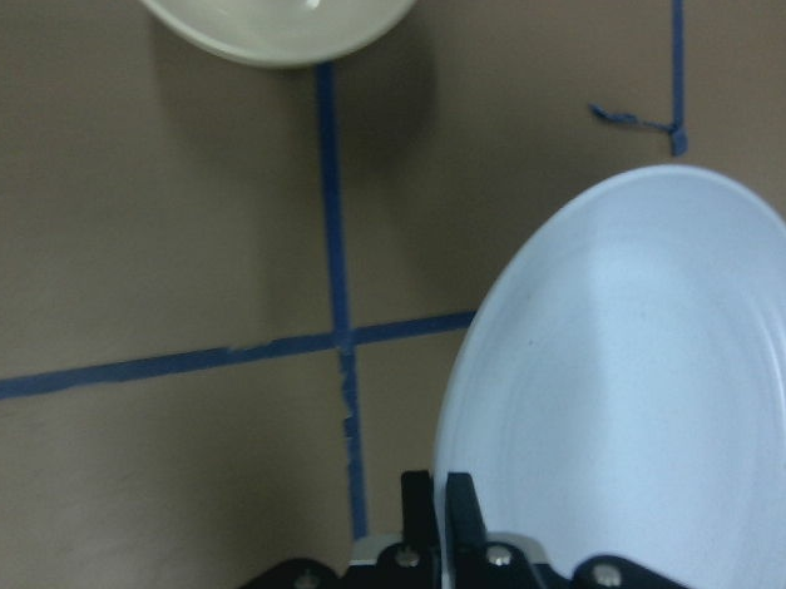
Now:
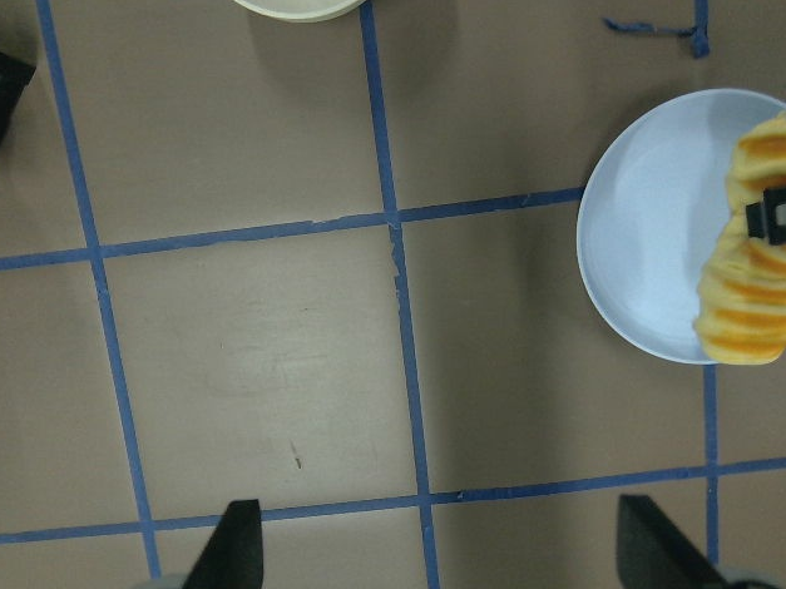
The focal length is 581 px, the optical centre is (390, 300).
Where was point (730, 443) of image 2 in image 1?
hidden
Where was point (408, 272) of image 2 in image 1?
[363, 413]
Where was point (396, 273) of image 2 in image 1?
[347, 415]
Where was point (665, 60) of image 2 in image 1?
[646, 157]
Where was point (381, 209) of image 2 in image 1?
[329, 329]
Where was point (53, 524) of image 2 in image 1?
out of view
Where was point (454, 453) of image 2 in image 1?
out of view
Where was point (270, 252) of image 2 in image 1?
[158, 396]
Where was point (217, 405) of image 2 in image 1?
out of view
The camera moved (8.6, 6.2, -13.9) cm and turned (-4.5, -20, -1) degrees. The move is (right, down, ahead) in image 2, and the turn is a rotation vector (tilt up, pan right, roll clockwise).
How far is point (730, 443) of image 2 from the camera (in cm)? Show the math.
Match in image 1: hidden, so can't triangulate
Depth ≈ 48.1 cm
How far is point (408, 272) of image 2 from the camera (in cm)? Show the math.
Match in image 1: (363, 413)
Lens distortion: small
Without the rotation = (363, 413) rotated by (4.5, 20, 1) degrees = (569, 371)
Parallax in x = 569 − 408 = 161 px
Pixels from centre = 569 − 390 = 179 px
Depth = (focal length × move right − pixels from centre × move ahead) ÷ parallax = (581 × 8.6 − 179 × (-13.9)) ÷ 161 = (4996.6 − (-2488.1)) ÷ 161 = 7484.7 ÷ 161 = 46.5 cm
